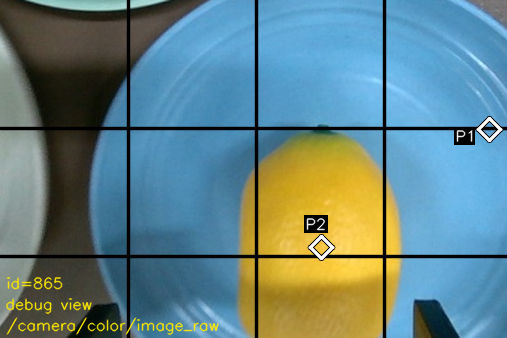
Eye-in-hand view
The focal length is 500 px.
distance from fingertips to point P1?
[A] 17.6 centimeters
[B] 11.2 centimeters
[B] 11.2 centimeters
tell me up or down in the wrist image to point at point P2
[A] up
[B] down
[A] up
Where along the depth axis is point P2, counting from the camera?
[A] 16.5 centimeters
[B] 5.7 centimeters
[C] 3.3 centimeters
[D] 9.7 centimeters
[A] 16.5 centimeters
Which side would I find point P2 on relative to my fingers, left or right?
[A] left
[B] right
[B] right
